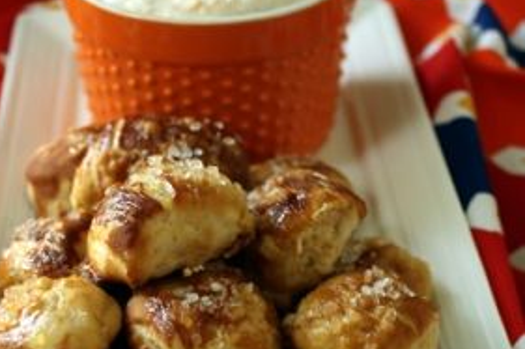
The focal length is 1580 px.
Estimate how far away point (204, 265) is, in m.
0.43
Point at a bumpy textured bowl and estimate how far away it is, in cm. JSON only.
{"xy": [217, 56], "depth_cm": 51.7}
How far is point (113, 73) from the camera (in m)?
0.54
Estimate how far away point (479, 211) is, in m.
0.51
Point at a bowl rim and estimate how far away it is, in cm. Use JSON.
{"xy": [227, 17], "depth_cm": 51.1}
